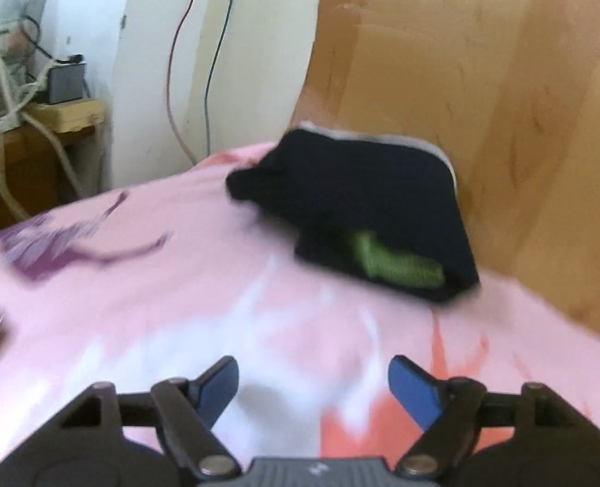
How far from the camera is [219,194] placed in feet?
1.088

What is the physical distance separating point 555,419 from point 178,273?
0.218m

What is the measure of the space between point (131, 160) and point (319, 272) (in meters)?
0.369

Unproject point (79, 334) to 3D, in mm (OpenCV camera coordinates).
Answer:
(-124, 47, 157)

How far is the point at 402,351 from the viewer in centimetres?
19.7

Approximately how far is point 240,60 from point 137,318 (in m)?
0.398

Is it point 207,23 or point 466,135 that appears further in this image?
point 207,23

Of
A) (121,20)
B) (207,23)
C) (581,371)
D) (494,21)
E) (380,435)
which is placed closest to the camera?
(380,435)

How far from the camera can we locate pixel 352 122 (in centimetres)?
38.8

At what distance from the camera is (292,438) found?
0.136m

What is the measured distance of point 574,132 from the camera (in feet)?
0.822

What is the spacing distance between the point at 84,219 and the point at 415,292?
0.888ft

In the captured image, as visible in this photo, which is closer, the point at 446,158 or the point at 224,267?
the point at 224,267

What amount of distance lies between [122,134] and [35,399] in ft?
1.342

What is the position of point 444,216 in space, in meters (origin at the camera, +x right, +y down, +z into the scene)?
(0.112, -0.023, 0.250)

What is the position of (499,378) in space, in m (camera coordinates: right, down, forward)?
(0.137, 0.090, 0.192)

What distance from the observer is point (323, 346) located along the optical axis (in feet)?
0.624

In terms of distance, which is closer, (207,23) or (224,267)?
(224,267)

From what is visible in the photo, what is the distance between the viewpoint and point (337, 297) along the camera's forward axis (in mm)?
231

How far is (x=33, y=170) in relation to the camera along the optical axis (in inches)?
14.00

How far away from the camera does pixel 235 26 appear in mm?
417

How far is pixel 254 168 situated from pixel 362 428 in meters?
0.213

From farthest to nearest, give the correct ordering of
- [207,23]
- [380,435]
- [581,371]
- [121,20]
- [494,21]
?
[207,23] > [121,20] > [494,21] > [581,371] > [380,435]
